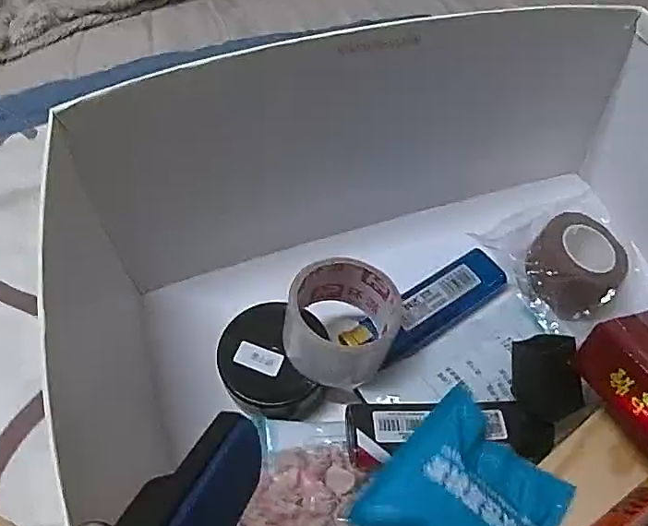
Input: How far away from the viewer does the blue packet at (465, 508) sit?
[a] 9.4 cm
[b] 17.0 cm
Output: b
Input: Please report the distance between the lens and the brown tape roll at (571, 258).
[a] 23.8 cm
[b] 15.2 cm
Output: a
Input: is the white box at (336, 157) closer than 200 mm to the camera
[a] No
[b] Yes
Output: a
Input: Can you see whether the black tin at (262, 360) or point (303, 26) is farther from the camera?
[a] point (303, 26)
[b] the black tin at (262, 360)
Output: a
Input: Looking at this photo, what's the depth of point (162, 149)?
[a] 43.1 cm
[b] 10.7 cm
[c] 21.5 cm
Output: c
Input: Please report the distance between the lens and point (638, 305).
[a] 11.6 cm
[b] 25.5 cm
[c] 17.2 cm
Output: b
